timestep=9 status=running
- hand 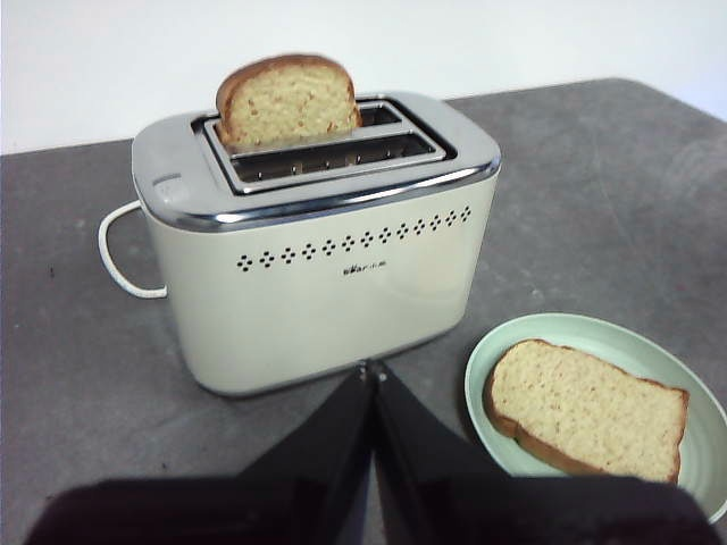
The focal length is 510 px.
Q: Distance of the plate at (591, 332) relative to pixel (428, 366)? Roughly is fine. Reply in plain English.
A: Measured in 3D, the distance from pixel (428, 366) to the plate at (591, 332) is 6 inches.
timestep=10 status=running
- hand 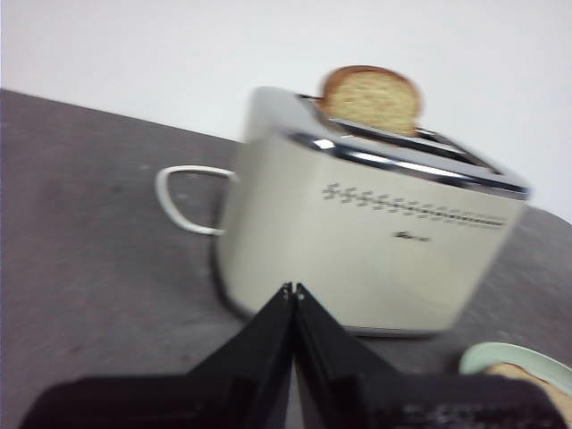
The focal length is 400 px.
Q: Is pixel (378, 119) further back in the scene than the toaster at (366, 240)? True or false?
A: True
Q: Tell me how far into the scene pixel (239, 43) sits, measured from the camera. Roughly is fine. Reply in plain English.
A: The range from the camera to pixel (239, 43) is 28 inches.
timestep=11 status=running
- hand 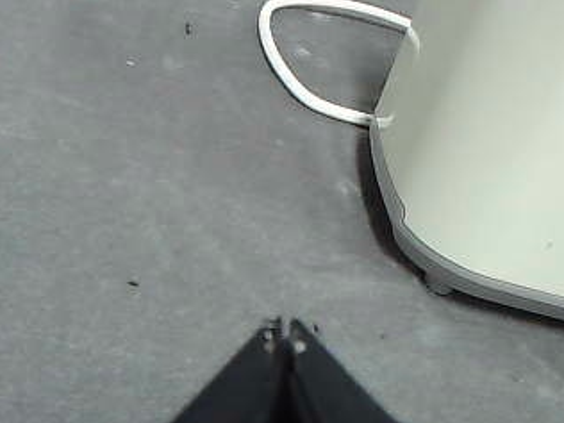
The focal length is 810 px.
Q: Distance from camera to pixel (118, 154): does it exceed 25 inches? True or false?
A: False
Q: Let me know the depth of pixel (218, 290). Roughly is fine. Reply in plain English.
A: Relative to the camera, pixel (218, 290) sits at a depth of 13 inches.
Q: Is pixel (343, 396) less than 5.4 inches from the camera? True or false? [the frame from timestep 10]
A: True
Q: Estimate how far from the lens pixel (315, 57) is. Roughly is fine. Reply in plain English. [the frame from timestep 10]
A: From where the picture was taken, pixel (315, 57) is about 30 inches away.
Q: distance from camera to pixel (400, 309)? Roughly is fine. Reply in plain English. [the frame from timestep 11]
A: Relative to the camera, pixel (400, 309) sits at a depth of 14 inches.
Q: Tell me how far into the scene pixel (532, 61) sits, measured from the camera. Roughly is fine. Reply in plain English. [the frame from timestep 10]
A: The distance between the lens and pixel (532, 61) is 34 inches.
